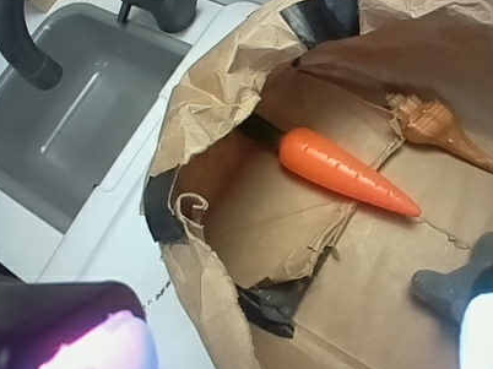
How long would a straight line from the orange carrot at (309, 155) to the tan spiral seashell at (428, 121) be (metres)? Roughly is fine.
approx 0.08 m

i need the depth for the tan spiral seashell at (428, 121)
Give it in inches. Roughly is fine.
I'd estimate 10 in.

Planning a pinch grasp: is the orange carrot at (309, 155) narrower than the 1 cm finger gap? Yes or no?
no

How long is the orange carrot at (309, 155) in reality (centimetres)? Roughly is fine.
Around 9 cm, longest side.

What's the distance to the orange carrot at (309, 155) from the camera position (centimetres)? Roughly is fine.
Approximately 25 cm.

